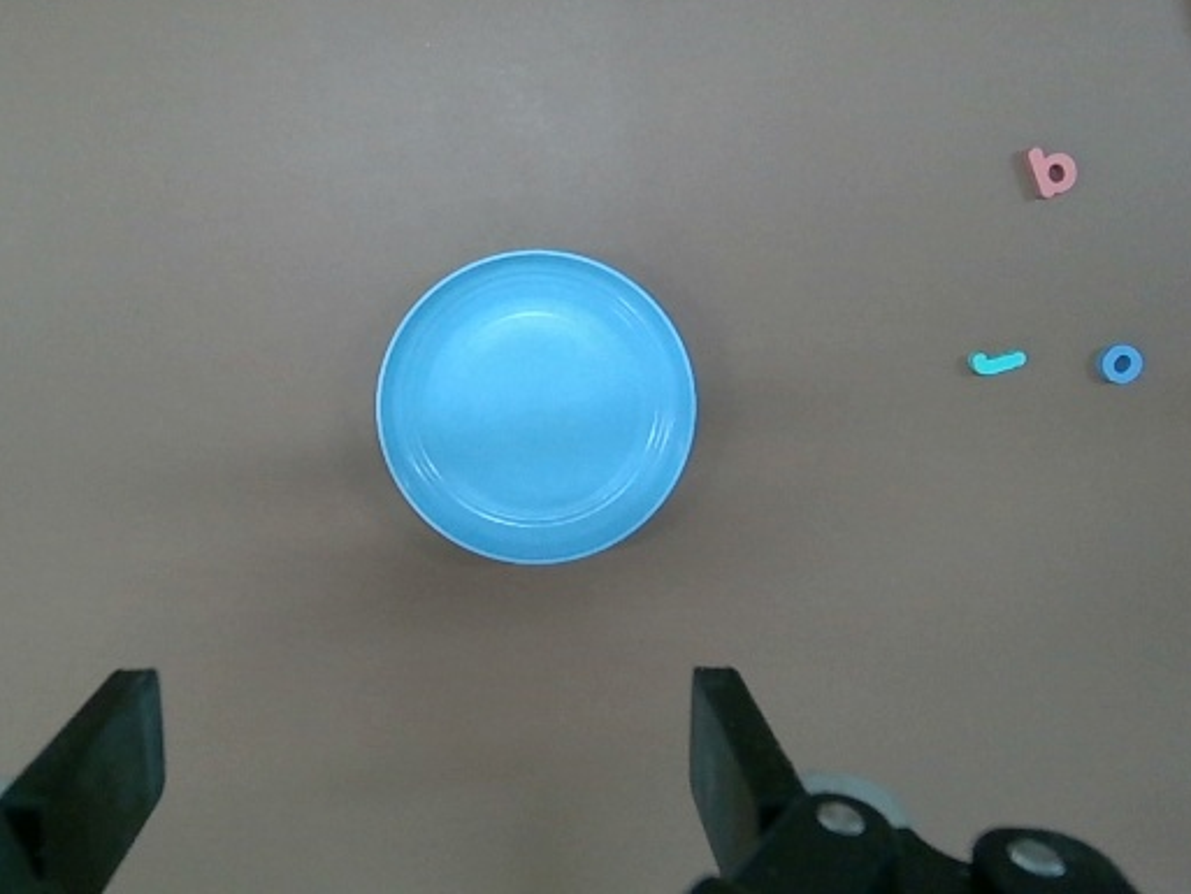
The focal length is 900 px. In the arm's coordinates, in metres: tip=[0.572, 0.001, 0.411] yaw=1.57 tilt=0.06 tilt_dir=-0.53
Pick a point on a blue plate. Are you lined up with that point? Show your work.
Blue plate: at (537, 381)
Spot straight below the gripper: (489, 355)
Gap right in the image ≈ 0.031 m
Gap up in the image ≈ -0.018 m
Image right, in the arm's axes = (cos(yaw), sin(yaw)) = (cos(1.57), sin(1.57)) = (0.001, 1.000)
Image up, in the arm's axes = (-sin(yaw), cos(yaw)) = (-1.000, 0.001)
Move = gap right * image right + gap up * image up = 0.031 * (0.001, 1.000) + (-0.018) * (-1.000, 0.001) = (0.018, 0.031) m
Target = tip + move = (0.572, 0.001) + (0.018, 0.031) = (0.590, 0.032) m
Length of the move = sqrt(0.018^2 + 0.031^2) = 0.036 m
Lined up (within 0.02 m)? 0.036 >= 0.02, so no
